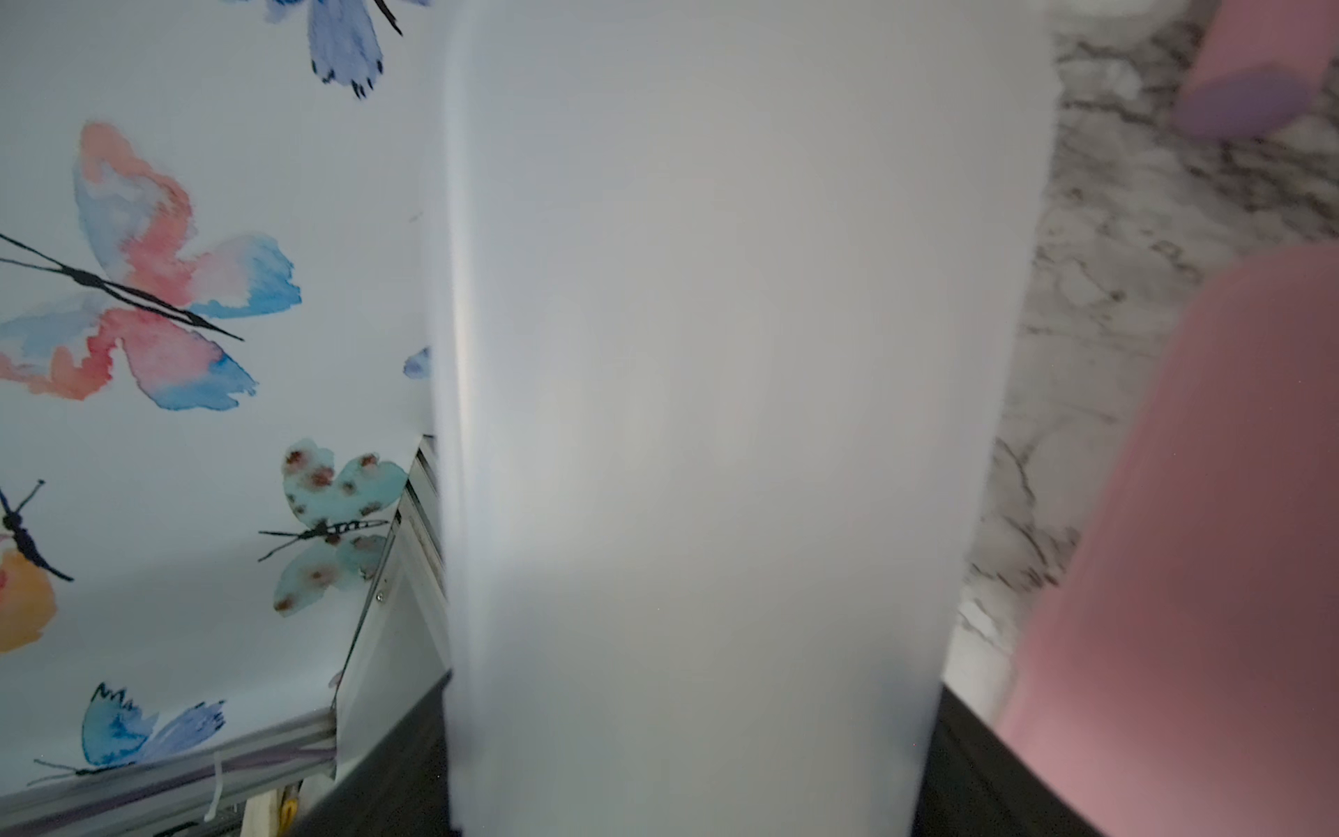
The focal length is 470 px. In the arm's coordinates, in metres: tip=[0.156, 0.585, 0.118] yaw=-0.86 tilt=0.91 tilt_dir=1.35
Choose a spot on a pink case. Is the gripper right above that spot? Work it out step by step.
Pink case: at (1174, 704)
Where the gripper would land: (848, 614)
Error right in the image ≈ 0.085 m
Error up in the image ≈ -0.014 m
Image right, in the arm's axes = (cos(yaw), sin(yaw)) = (cos(-0.86), sin(-0.86)) = (0.652, -0.758)
Image up, in the arm's axes = (-sin(yaw), cos(yaw)) = (0.758, 0.652)
Move = error right × image right + error up × image up = 0.085 × (0.652, -0.758) + (-0.014) × (0.758, 0.652) = (0.045, -0.074) m
Target = tip + move = (0.156, 0.585) + (0.045, -0.074) = (0.201, 0.511) m
Length of the move = √(0.045² + (-0.074)²) = 0.087 m
Lined up (within 0.02 m)? 0.087 ≥ 0.02, so no
